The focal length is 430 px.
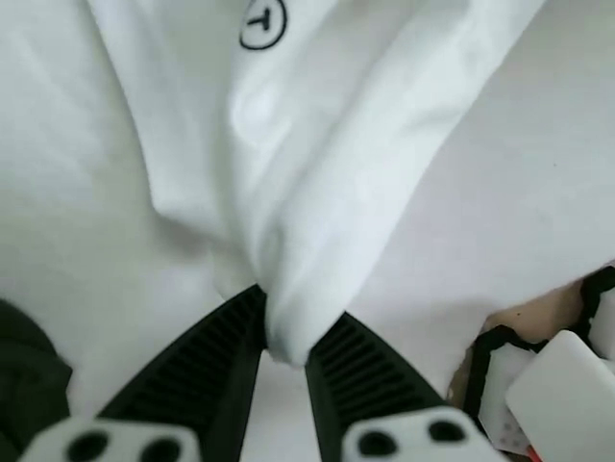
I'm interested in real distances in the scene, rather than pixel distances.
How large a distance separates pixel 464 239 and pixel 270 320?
3.65 inches

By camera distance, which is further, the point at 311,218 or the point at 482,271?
the point at 482,271

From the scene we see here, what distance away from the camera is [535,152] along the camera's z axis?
0.537 ft

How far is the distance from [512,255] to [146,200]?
5.87 inches

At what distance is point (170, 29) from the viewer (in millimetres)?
130

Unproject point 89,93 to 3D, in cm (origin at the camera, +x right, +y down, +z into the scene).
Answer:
(-6.8, -4.3, 13.6)

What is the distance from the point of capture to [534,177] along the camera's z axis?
0.554 feet

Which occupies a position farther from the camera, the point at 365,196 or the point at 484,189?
the point at 484,189

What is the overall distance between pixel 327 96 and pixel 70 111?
0.268 ft

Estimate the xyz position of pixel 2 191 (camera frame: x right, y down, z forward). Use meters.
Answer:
(-0.103, -0.014, 0.147)

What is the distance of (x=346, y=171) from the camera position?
0.439 feet

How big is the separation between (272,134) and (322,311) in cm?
6.0

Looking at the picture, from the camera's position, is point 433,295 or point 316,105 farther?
point 433,295

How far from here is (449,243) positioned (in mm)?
178

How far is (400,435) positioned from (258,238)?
0.255 feet

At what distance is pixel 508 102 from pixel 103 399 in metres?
0.207

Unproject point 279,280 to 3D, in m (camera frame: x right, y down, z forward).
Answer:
(-0.008, 0.015, 0.130)

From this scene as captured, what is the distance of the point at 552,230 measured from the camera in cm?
18.1

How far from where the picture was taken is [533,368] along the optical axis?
0.605 ft

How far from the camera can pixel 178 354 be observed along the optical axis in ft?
0.348

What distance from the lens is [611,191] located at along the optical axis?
0.575 ft
